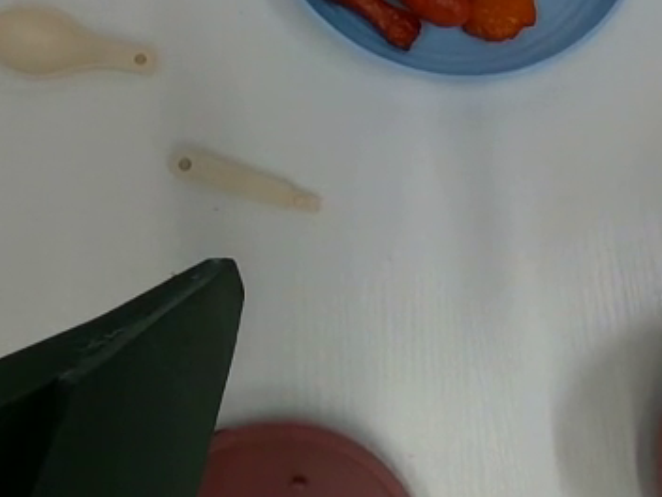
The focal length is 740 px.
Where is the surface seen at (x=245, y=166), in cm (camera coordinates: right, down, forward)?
(-4.1, -4.1, 36.8)

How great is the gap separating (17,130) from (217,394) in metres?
0.273

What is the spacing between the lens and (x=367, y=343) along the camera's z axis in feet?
1.194

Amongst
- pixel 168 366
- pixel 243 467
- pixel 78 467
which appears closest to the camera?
pixel 78 467

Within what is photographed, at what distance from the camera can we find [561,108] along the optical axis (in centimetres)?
36.7

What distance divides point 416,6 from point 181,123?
5.04 inches

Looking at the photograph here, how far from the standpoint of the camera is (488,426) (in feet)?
1.184

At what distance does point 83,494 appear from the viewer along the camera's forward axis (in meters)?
0.098

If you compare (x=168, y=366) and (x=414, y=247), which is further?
(x=414, y=247)

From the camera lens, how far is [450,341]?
0.363m

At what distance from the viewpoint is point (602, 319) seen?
0.362 m

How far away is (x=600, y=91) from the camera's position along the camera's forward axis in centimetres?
36.7

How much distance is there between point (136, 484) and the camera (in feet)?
0.369

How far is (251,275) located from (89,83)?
122 millimetres

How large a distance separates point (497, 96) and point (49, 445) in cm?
31.8

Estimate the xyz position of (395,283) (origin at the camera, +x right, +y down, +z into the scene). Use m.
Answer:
(0.032, 0.017, 0.365)

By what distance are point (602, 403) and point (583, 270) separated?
6.7cm

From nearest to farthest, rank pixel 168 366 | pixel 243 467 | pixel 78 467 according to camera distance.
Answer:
1. pixel 78 467
2. pixel 168 366
3. pixel 243 467

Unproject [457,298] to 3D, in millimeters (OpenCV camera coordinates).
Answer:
(63, 25, 364)

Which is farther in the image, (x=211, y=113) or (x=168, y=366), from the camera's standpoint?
(x=211, y=113)

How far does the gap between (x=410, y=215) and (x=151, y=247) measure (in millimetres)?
125

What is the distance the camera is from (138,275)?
0.367 metres
